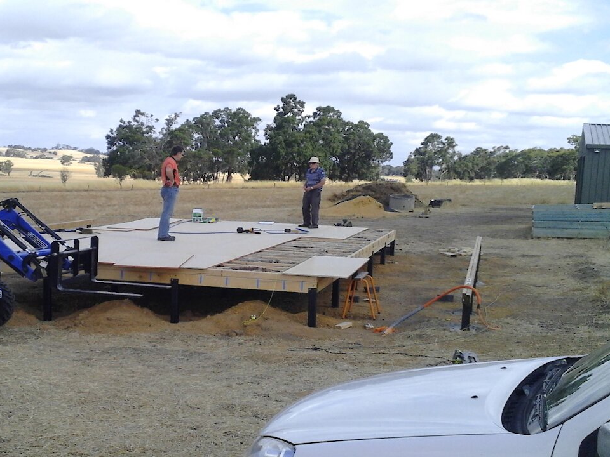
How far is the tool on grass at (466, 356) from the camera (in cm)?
481.2
